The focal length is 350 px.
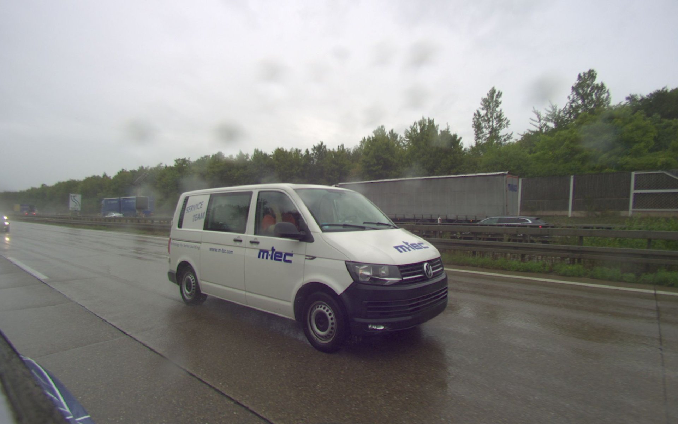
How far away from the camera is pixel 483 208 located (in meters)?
22.4

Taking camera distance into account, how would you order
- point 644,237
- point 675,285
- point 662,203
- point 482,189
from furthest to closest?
point 662,203, point 482,189, point 644,237, point 675,285

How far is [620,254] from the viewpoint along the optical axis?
320 inches

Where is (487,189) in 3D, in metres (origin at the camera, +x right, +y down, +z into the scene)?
(9.71, -1.28, 22.18)

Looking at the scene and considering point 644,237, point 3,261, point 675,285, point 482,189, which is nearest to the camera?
point 675,285

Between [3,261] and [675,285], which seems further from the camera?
[3,261]

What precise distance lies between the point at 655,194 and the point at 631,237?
23258mm

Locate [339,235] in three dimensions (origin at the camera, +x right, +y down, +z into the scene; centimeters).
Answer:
(9, 35, 516)

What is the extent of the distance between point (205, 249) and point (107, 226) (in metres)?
32.6

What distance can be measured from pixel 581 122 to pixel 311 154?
3408cm

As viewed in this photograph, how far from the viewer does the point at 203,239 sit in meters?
5.39

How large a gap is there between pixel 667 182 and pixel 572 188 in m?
5.79

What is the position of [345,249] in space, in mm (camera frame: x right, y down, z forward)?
(162, 520, 4895)

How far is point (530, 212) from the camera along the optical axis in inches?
811

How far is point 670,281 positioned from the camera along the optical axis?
7.30m

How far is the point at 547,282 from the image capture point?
8.78 m

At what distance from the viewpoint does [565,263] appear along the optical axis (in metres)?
9.56

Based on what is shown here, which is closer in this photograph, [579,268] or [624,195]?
[579,268]

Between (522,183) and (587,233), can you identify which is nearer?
(587,233)

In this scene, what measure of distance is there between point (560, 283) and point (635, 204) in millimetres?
25522

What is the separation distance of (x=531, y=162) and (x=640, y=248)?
27396 mm

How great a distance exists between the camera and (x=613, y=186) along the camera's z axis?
27980 millimetres

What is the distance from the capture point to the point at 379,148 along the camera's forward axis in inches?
1726
